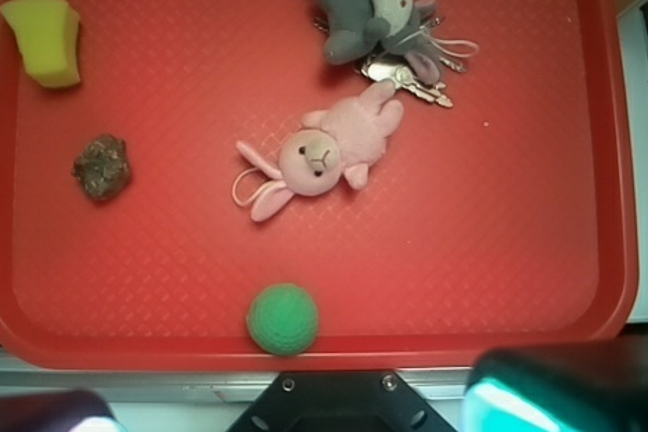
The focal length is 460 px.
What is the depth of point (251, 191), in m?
0.29
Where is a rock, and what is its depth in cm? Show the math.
Location: (103, 165)
Endpoints: (82, 190), (125, 147)
Apparent span = √((125 − 82)² + (190 − 147)²) = 61 px
Actual span ≈ 3.8 cm
Depth = focal length × actual span ÷ apparent span = 460 × 3.8 ÷ 61 = 28.7 cm
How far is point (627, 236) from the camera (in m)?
0.28
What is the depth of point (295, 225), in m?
0.29
